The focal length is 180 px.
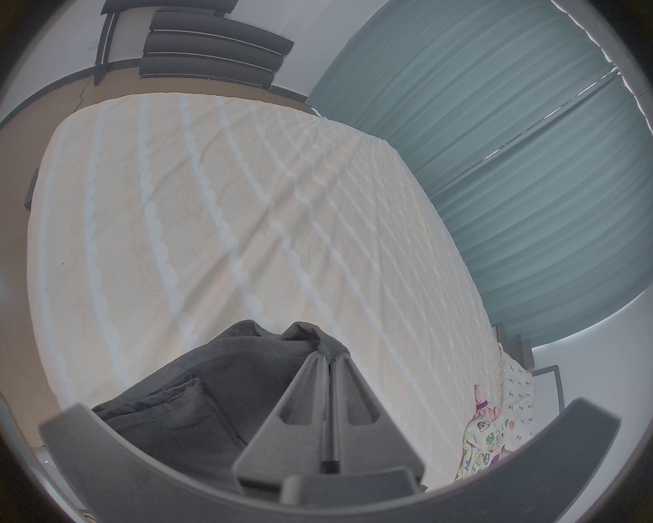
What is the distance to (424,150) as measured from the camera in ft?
3.813

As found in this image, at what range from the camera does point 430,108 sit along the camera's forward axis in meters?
0.991

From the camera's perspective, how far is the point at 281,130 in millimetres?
371

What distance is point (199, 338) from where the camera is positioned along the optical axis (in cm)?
14.6

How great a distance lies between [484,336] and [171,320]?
1196 millimetres

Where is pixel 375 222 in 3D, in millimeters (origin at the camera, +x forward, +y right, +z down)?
(430, 120, -95)

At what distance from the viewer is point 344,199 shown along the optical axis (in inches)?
15.45

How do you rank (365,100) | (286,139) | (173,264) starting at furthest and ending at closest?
1. (365,100)
2. (286,139)
3. (173,264)

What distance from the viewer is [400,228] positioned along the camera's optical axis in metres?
0.510

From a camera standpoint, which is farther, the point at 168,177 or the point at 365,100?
the point at 365,100

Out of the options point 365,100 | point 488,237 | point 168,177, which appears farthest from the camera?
point 365,100

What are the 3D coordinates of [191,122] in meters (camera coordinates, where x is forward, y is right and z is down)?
(0.225, -0.239, -0.245)

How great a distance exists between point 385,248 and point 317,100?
6.874 feet

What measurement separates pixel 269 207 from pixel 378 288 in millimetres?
238

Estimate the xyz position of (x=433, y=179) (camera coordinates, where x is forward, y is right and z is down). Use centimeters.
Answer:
(120.1, 82.9, -63.6)

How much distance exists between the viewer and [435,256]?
610mm

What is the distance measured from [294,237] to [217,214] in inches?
4.32

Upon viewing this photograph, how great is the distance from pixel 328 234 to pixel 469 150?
55.75 inches

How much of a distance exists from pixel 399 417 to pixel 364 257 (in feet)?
0.989

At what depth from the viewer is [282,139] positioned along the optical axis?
1.176ft

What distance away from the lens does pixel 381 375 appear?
0.841 feet
